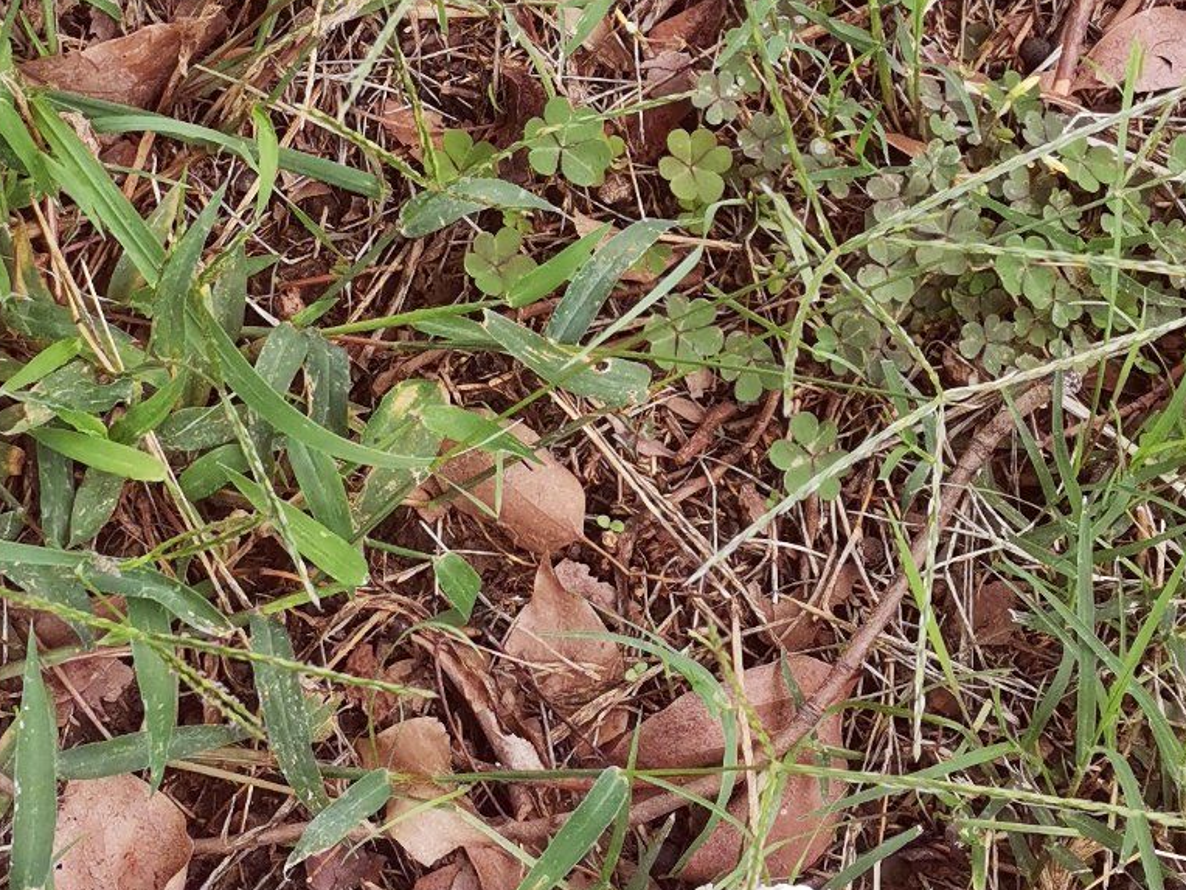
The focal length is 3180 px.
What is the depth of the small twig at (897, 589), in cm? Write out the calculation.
Edges: (1015, 406), (798, 731)
Physical size: about 9.2 cm
Apparent size = sqrt((1015 - 798)^2 + (731 - 406)^2) = 391 px
Distance from the camera = focal length * physical size / apparent size = 3180 * 9.2 / 391 = 74.8 cm
